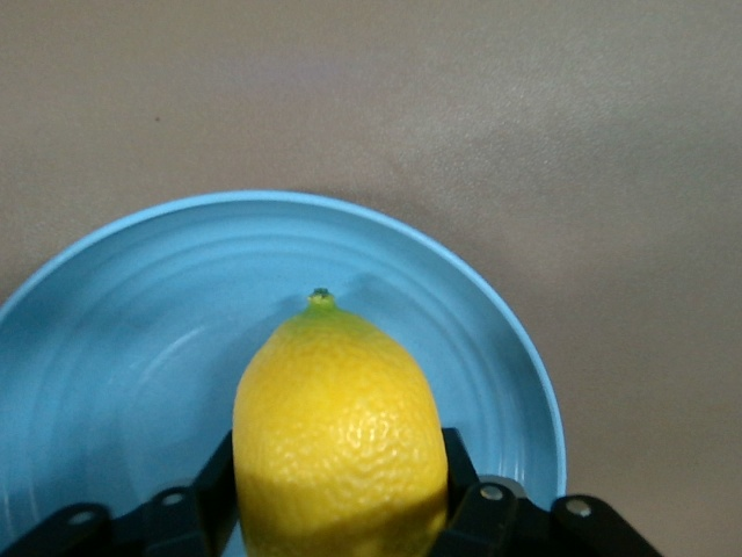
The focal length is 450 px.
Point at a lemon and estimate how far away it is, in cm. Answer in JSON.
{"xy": [340, 418], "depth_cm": 10.8}
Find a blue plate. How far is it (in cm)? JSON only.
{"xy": [117, 348], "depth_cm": 14.7}
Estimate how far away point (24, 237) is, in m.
0.150
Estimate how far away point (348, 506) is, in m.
0.103
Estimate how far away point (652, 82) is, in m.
0.161
